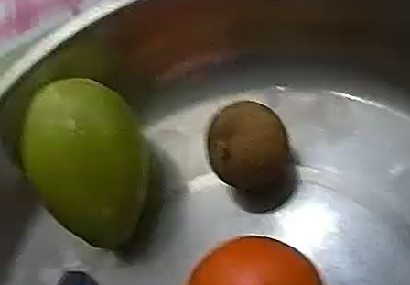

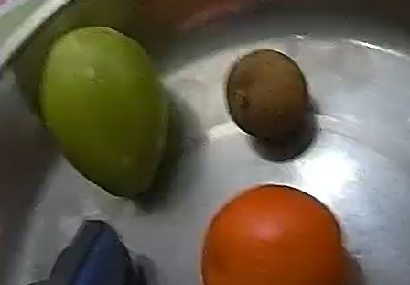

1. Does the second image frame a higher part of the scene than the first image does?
No
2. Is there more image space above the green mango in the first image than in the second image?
Yes
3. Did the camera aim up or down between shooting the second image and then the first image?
Up
